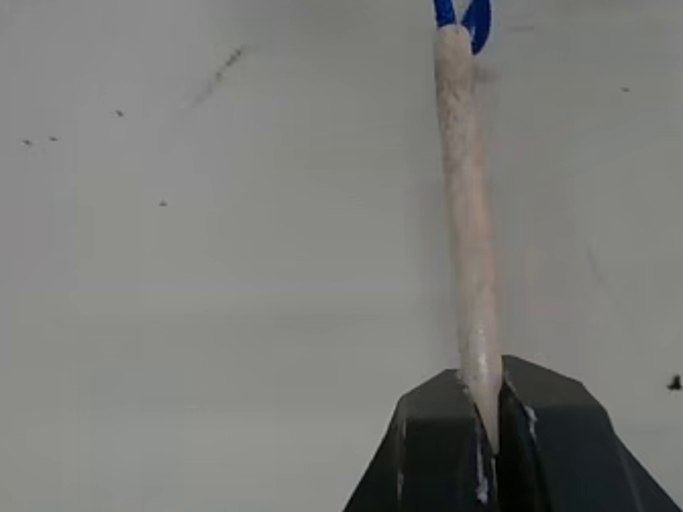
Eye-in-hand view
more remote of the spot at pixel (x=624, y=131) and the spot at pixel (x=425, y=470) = the spot at pixel (x=624, y=131)
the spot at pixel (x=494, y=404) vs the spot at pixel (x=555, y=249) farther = the spot at pixel (x=555, y=249)
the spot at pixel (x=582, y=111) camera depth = 13 cm
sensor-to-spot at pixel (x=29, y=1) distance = 16 cm
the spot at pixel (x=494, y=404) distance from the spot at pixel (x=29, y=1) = 12 cm
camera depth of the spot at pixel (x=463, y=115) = 12 cm
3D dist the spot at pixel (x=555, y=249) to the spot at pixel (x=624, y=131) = 3 cm
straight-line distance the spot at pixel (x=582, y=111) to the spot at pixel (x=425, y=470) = 8 cm
